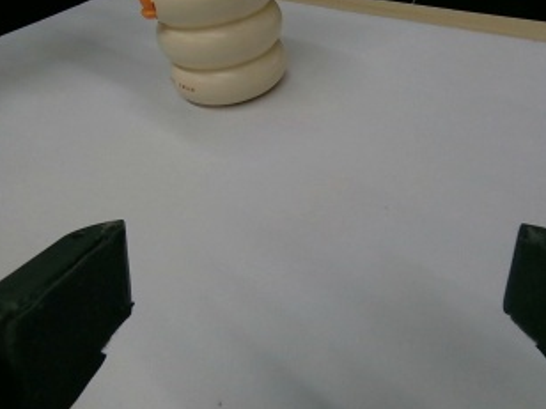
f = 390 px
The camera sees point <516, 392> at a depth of 15 cm.
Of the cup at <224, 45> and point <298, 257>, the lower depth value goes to point <298, 257>.
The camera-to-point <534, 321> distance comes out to 8 cm.
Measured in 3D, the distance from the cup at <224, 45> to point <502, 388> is 26 cm.
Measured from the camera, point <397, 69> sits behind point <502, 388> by 18 cm.
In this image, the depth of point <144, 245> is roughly 23 cm.
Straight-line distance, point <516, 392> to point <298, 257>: 11 cm.
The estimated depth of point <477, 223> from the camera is 21 cm.
